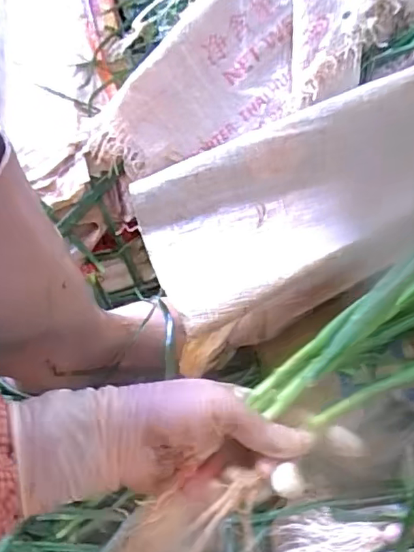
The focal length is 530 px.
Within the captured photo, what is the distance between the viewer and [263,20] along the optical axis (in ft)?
2.021

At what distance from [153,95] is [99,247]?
0.177 metres

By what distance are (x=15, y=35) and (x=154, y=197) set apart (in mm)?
327

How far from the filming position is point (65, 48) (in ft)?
2.255

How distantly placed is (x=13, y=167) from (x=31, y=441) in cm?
15.8

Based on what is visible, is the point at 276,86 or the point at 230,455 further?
the point at 276,86

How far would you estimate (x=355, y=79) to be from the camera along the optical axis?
608mm

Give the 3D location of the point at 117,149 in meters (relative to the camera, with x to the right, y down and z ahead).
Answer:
(-0.098, -0.135, 0.604)

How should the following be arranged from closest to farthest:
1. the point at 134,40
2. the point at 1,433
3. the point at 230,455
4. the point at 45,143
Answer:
the point at 1,433 → the point at 230,455 → the point at 45,143 → the point at 134,40

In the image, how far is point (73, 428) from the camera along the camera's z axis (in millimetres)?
293

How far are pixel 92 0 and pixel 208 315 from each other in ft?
1.600

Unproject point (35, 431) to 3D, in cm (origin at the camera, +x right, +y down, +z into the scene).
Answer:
(-9.5, 8.6, 28.6)

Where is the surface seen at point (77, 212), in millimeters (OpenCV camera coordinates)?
(-143, -67, 605)

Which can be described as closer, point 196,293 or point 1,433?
point 1,433

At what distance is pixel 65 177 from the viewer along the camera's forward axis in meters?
0.613

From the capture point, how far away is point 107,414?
302 mm

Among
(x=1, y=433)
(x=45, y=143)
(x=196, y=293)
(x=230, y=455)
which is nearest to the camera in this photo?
(x=1, y=433)

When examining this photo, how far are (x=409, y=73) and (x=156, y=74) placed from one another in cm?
27.4

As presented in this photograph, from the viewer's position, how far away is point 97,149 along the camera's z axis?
0.606 metres

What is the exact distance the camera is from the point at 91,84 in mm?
636

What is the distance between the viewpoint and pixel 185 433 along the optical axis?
29.7 cm

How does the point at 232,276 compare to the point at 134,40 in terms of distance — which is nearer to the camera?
the point at 232,276

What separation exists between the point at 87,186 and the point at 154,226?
0.095 meters
